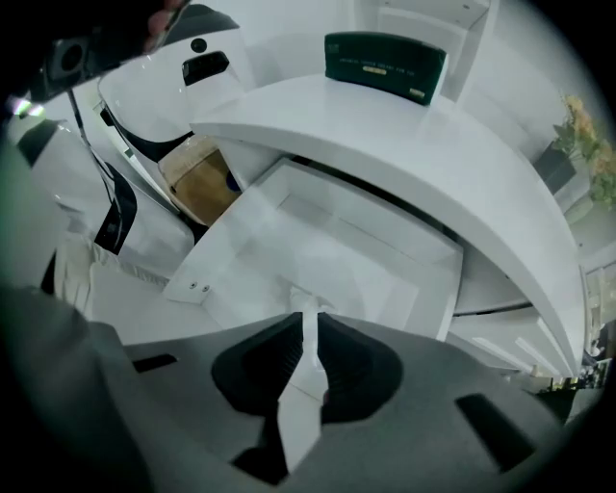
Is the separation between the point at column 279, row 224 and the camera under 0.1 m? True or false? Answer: false
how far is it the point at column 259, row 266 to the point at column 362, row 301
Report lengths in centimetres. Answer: 18.8 cm
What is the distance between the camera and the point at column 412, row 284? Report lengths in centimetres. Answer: 22.7 cm
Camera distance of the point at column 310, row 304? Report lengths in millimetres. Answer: 219 mm
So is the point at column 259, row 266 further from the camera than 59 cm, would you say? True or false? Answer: false
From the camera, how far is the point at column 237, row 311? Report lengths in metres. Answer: 0.220 m
